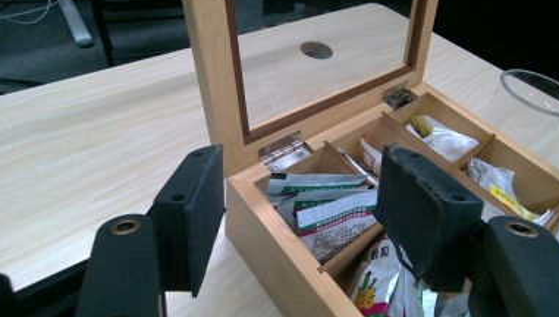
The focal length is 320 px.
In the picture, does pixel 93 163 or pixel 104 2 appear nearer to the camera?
pixel 93 163

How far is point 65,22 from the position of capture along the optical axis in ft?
5.066

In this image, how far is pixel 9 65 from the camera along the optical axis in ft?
4.241

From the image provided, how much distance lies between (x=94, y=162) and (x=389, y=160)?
10.91 inches

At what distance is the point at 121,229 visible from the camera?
0.217ft

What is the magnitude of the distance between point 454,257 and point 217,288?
0.192 metres

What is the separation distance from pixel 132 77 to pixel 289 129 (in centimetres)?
24.7

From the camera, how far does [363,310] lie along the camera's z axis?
17.4cm

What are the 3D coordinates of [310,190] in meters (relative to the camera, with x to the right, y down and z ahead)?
(0.019, 0.020, 0.202)

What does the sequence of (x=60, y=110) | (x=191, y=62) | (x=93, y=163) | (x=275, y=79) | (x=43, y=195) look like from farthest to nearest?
(x=191, y=62) > (x=60, y=110) > (x=93, y=163) > (x=43, y=195) > (x=275, y=79)

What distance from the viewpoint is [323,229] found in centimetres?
19.0

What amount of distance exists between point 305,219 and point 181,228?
118mm

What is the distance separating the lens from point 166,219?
71mm

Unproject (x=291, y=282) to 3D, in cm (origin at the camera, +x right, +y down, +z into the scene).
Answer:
(0.7, 7.3, 18.9)

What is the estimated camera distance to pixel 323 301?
164mm

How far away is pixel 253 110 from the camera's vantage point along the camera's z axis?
0.207 meters

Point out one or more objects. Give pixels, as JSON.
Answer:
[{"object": "clear glass cup", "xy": [540, 91]}]
